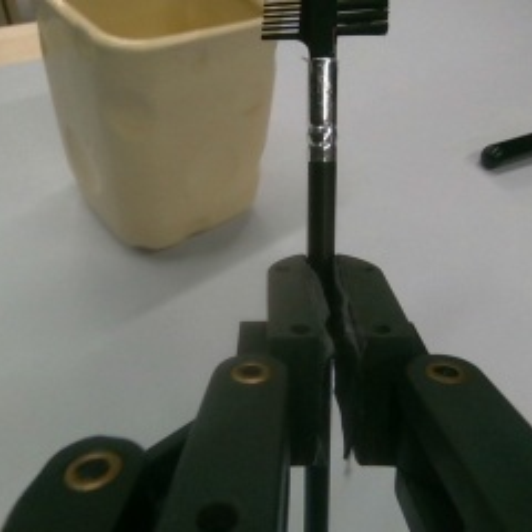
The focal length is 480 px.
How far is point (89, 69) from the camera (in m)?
0.167
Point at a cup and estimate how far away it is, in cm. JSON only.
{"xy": [158, 63], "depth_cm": 16.3}
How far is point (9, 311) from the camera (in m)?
0.211
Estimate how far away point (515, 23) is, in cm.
49.9
